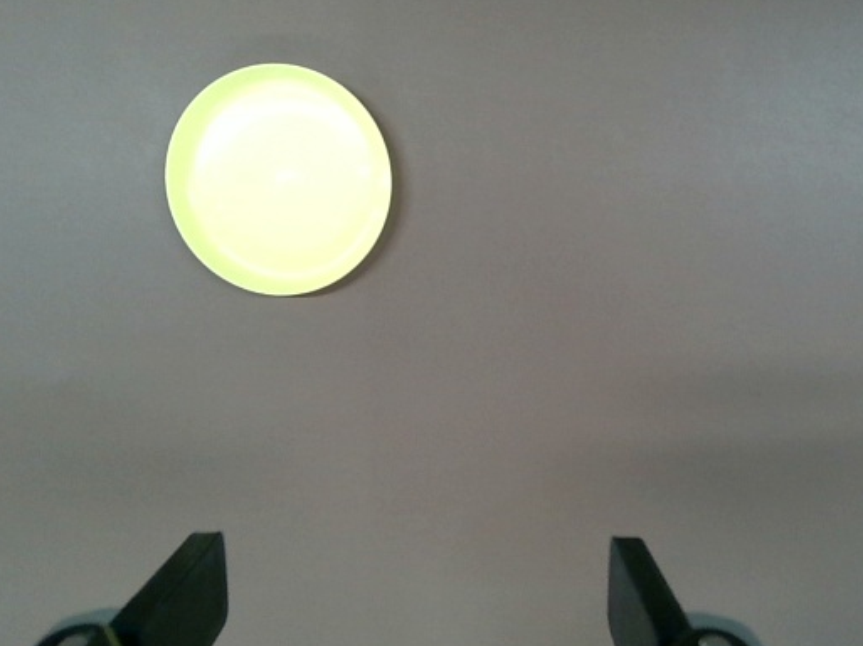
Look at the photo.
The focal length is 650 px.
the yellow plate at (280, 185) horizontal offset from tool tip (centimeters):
14.3 left
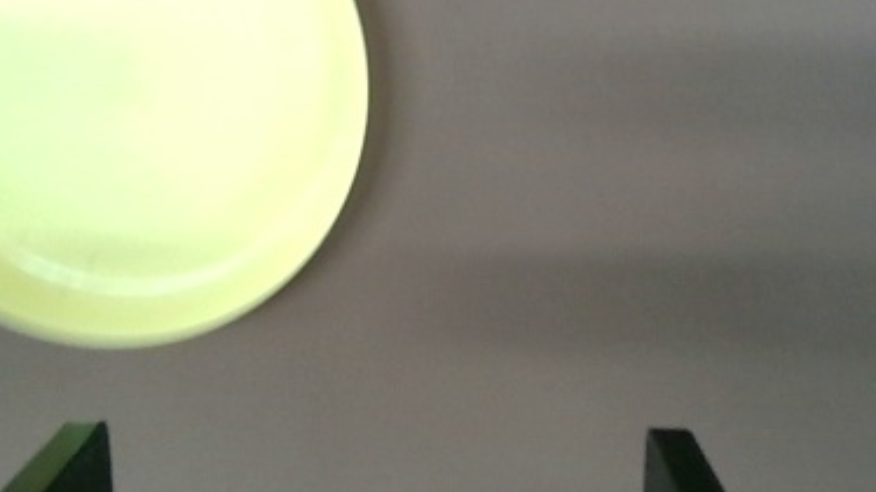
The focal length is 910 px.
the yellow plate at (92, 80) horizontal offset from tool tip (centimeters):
11.0 left
